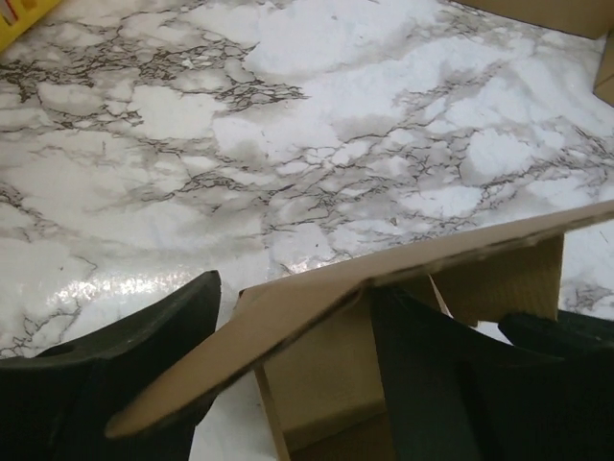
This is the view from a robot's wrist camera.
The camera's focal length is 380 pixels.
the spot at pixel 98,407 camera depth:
66mm
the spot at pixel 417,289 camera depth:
185mm
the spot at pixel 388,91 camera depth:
312mm
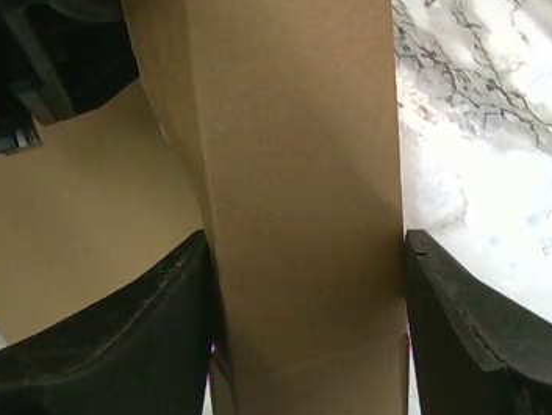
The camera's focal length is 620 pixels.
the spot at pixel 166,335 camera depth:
104mm
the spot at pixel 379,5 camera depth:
131mm
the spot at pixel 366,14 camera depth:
130mm
